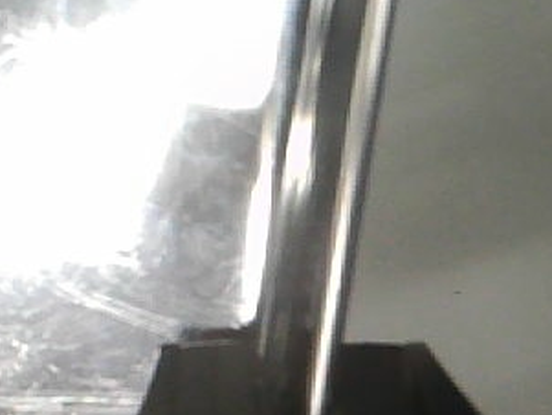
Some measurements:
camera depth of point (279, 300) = 0.135 metres
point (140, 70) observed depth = 0.147 metres
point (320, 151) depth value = 0.136 metres
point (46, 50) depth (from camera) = 0.144 metres
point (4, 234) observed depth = 0.146 metres
